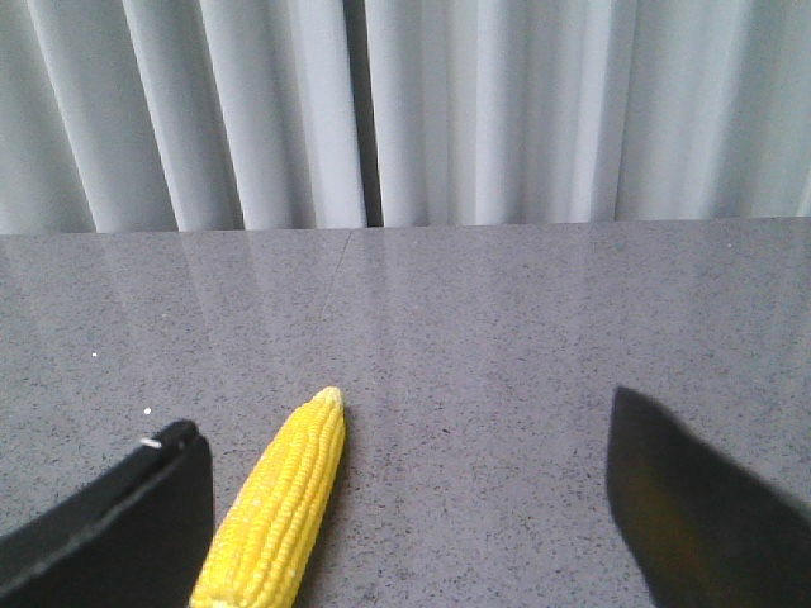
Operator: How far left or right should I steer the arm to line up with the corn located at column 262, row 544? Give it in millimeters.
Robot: 74 millimeters to the left
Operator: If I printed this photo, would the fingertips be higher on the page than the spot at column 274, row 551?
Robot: yes
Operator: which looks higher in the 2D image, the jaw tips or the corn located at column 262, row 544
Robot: the jaw tips
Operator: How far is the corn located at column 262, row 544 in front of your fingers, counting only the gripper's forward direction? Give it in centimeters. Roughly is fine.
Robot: 15 centimeters
